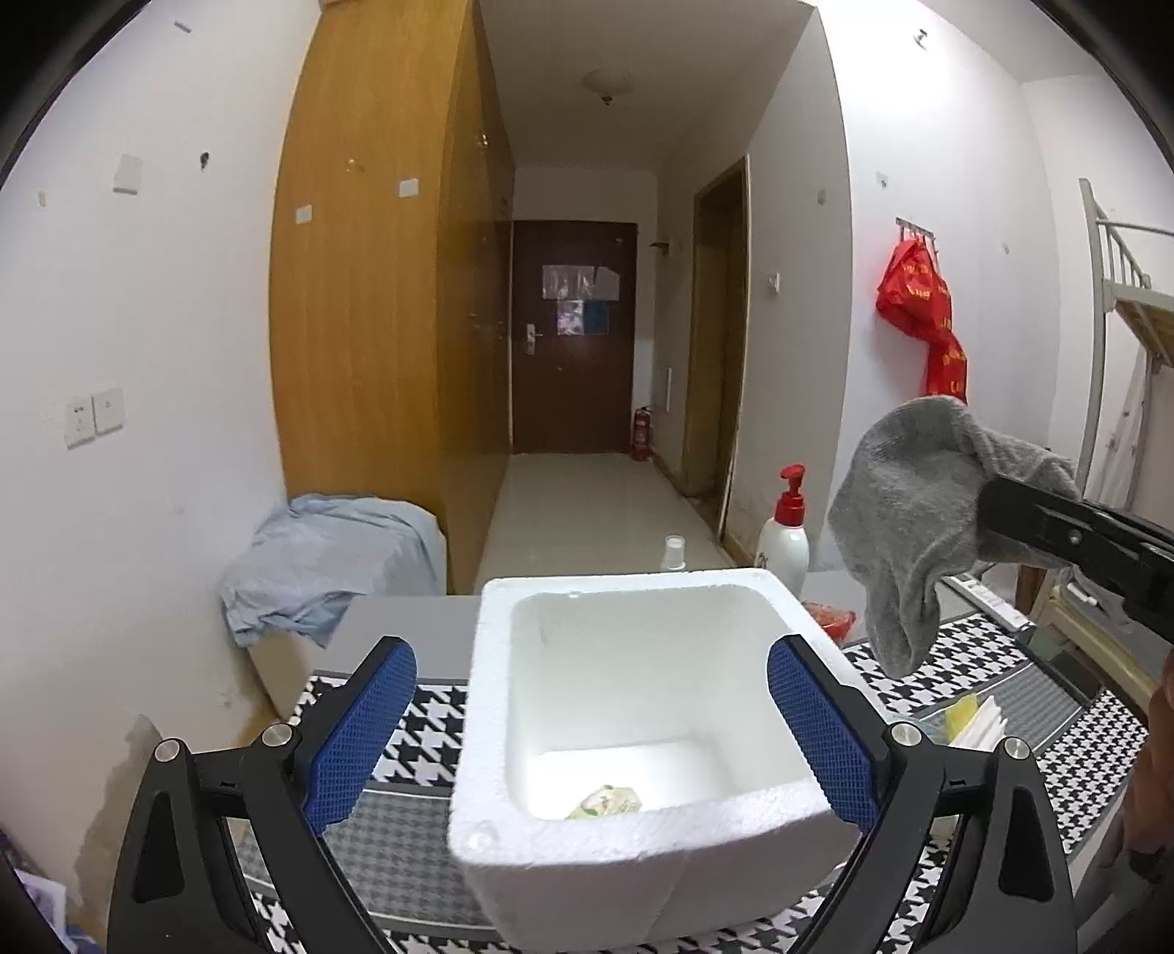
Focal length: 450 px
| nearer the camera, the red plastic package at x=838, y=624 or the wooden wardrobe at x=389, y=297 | the red plastic package |
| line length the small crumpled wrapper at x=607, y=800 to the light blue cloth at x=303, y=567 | 43.1 in |
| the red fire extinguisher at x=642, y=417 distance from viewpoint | 147.9 in |
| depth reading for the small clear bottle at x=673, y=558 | 15.6 in |
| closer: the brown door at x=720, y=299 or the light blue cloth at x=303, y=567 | the light blue cloth |
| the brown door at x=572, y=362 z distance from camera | 145.4 in |
